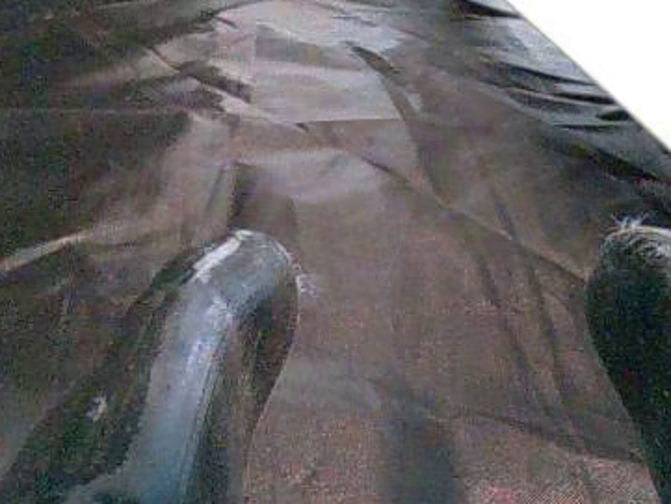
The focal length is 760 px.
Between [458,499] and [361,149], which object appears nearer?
[458,499]

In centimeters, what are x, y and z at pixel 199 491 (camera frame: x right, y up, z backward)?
(-1.2, -2.1, -6.7)

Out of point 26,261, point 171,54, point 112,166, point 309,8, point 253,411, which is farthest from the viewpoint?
point 309,8

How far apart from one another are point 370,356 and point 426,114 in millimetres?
146

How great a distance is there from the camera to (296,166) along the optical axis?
0.261 meters

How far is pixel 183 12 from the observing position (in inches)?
14.45

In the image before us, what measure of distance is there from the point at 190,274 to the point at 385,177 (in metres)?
0.182

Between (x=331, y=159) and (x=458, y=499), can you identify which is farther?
(x=331, y=159)

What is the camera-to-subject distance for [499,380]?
0.182m

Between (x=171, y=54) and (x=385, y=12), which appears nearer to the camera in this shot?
(x=171, y=54)

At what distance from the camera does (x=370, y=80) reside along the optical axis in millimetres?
326

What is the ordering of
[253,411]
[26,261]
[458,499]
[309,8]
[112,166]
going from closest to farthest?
1. [253,411]
2. [458,499]
3. [26,261]
4. [112,166]
5. [309,8]

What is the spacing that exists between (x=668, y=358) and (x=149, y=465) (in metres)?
0.054

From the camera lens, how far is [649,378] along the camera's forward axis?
0.278ft

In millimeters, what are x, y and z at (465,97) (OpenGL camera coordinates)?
(57, 66, -321)

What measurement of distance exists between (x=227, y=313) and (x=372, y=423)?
0.320 ft

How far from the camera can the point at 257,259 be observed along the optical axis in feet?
0.306

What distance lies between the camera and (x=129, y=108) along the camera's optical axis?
28.0 cm

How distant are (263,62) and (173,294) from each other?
0.867 ft

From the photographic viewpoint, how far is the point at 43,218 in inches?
8.54

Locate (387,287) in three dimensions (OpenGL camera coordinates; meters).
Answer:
(0.015, -0.010, -0.209)

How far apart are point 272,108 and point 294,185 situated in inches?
2.23

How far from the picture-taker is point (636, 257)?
0.087 meters
